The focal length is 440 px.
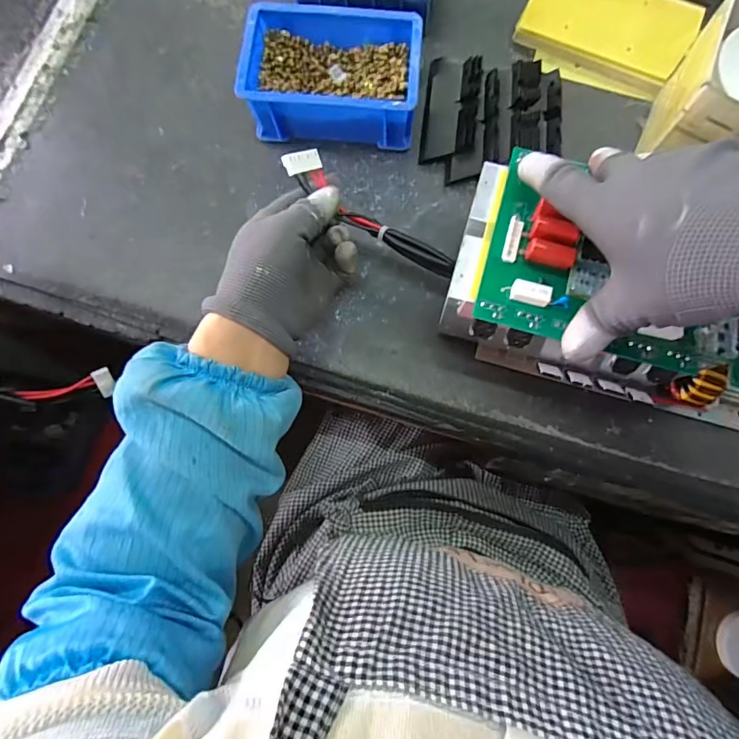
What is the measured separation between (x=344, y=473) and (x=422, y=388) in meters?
0.173

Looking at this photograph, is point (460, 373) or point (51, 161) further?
point (51, 161)

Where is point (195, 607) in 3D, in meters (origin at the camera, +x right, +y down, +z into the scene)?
(-0.103, 0.142, 0.278)

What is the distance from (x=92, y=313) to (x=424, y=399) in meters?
0.291

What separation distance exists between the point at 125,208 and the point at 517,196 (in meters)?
0.341

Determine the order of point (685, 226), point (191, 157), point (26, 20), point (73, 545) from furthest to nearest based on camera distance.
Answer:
1. point (26, 20)
2. point (191, 157)
3. point (73, 545)
4. point (685, 226)

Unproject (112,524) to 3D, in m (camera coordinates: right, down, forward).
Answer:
(-0.150, 0.090, 0.274)

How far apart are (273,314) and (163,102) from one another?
0.294 meters

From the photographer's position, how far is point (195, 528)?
282 mm

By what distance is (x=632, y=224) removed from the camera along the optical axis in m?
0.192

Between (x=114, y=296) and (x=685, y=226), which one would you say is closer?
(x=685, y=226)

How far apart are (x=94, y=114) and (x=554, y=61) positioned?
453 millimetres

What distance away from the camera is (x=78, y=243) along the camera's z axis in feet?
1.305

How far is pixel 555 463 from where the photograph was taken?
1.151ft

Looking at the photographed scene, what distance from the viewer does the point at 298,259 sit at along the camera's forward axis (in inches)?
11.50

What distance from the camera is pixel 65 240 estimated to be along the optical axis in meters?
0.397

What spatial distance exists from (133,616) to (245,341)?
158mm

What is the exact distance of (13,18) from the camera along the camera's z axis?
0.463 metres

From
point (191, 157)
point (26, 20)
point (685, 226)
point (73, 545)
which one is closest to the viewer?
point (685, 226)

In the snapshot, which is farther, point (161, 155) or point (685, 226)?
point (161, 155)

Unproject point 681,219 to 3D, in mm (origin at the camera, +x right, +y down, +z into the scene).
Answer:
(131, -63, 173)

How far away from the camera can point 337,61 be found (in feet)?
1.308

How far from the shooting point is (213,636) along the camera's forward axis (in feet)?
0.913
